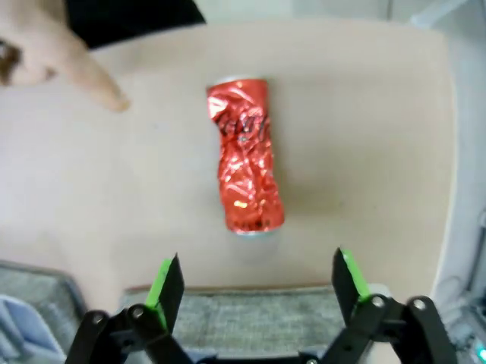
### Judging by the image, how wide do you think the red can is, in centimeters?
4.2cm

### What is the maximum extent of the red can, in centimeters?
11.8cm

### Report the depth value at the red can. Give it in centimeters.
21.5cm

